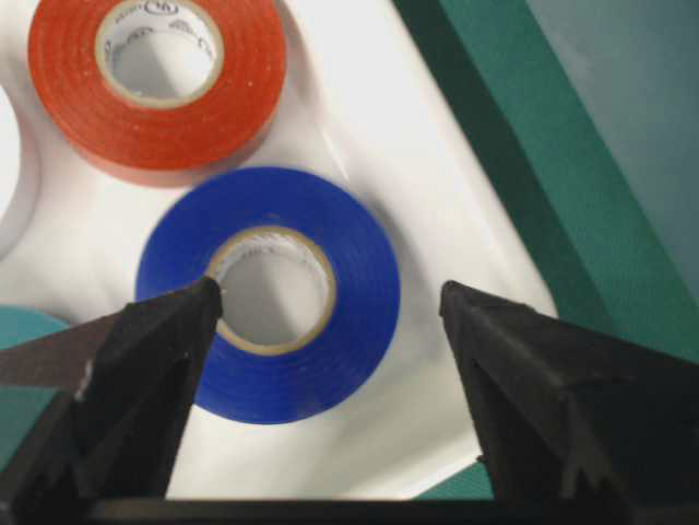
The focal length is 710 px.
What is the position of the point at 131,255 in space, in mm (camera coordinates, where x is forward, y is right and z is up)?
(216, -65, 5)

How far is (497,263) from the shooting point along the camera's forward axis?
193mm

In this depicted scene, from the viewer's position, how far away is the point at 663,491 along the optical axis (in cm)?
7.8

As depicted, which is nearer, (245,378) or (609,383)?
(609,383)

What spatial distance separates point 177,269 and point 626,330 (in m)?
0.149

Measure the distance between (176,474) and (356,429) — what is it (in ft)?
0.181

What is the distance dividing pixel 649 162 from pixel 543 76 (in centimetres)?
4.9

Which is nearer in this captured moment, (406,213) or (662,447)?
(662,447)

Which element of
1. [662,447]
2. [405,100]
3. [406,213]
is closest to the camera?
[662,447]

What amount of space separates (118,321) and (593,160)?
0.615 ft

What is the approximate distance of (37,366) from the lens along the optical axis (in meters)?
0.094

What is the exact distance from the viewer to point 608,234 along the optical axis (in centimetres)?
24.5

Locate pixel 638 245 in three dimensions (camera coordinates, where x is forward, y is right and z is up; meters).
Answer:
(0.246, 0.102, 0.010)

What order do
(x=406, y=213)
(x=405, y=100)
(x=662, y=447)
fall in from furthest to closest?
(x=406, y=213)
(x=405, y=100)
(x=662, y=447)

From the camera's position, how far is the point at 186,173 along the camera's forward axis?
20.7 centimetres

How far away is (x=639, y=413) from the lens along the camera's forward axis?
0.082 m

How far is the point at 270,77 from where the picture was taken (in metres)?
0.211

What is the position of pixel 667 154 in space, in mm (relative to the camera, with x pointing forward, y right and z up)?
(254, 115, 42)

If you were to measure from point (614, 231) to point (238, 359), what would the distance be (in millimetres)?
137

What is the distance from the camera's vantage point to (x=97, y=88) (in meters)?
0.203

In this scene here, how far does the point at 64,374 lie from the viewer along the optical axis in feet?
0.302

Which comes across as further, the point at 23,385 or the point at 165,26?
the point at 165,26

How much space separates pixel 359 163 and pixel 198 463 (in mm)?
105
